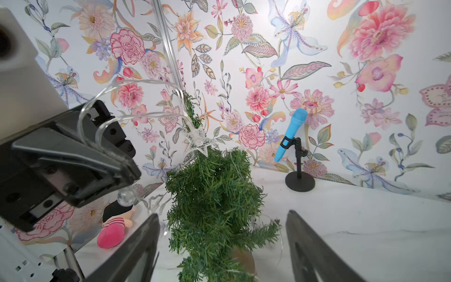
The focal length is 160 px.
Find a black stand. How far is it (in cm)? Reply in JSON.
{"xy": [299, 181], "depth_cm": 65.3}
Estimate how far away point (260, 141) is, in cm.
79.9
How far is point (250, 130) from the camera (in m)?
0.81
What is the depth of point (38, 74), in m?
0.11
